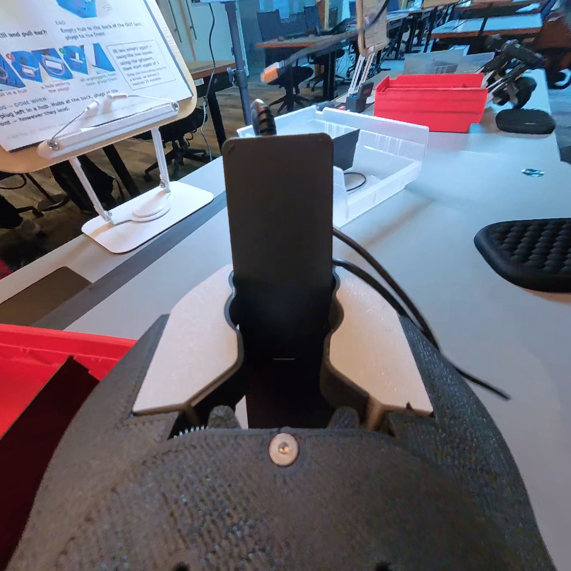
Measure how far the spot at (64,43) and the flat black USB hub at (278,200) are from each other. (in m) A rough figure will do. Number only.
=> 0.44
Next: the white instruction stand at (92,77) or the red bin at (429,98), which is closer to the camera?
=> white instruction stand
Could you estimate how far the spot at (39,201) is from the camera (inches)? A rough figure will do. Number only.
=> 84
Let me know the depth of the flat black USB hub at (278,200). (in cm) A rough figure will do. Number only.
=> 11
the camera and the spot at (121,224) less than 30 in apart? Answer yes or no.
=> Yes
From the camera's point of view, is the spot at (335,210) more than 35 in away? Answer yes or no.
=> No
